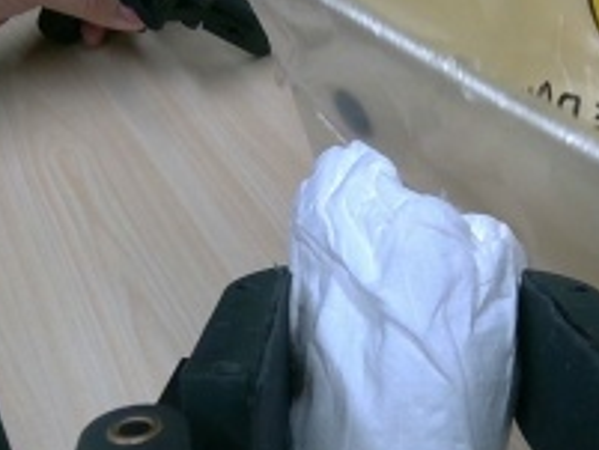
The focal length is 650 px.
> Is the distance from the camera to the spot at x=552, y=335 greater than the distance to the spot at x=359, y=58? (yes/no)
No
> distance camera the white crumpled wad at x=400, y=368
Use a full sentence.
From where the picture was taken, the white crumpled wad at x=400, y=368 is about 3.3 inches away.
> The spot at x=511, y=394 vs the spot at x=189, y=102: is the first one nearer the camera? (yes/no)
Yes
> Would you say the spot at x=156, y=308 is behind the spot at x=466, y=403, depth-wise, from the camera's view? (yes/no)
Yes
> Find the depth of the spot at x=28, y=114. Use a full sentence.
Judging by eye, the spot at x=28, y=114 is 14.6 inches from the camera.
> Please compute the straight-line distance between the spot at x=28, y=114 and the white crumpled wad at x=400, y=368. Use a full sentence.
The distance of the spot at x=28, y=114 from the white crumpled wad at x=400, y=368 is about 13.3 inches.
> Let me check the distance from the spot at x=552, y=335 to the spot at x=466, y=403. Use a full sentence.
Going straight from the spot at x=552, y=335 to the spot at x=466, y=403 covers 0.6 inches.
